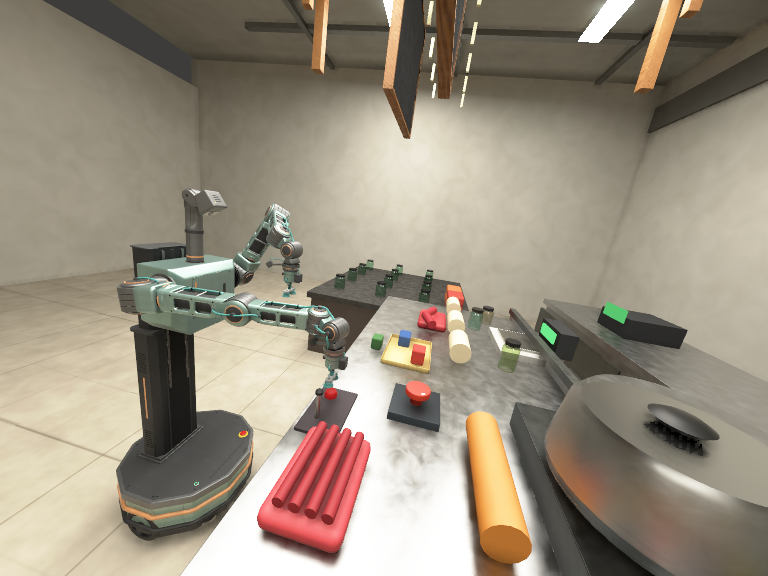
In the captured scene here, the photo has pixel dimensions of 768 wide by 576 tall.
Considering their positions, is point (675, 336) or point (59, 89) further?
point (59, 89)

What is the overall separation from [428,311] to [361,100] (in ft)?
16.066

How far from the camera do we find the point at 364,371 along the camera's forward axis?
45.54 inches

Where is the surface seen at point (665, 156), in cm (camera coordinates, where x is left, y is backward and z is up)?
(-400.8, -393.0, 187.2)

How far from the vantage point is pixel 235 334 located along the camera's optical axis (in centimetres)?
313.8

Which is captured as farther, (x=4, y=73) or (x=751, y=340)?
(x=4, y=73)

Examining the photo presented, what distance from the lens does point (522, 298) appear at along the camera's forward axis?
523.1 centimetres

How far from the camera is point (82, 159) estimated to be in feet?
13.272

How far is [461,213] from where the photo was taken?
16.791 ft

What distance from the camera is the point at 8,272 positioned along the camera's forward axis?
139.35 inches

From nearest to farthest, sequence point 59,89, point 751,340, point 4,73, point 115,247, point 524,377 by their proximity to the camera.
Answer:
point 524,377
point 751,340
point 4,73
point 59,89
point 115,247

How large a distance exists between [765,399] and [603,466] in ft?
5.624

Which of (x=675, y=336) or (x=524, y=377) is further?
(x=675, y=336)

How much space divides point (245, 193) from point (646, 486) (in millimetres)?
6806

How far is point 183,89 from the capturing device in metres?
5.304

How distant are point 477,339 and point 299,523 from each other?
1.361m

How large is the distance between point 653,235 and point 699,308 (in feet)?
4.329

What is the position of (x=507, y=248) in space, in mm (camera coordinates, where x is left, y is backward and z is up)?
(-2279, -5092, 729)

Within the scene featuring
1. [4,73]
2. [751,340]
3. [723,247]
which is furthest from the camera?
[4,73]

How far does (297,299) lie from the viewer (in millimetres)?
4595

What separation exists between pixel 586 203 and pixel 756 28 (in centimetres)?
226.6

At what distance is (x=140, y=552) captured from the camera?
1.174 meters

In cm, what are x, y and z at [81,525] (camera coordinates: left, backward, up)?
(135.5, -123.6, -106.4)
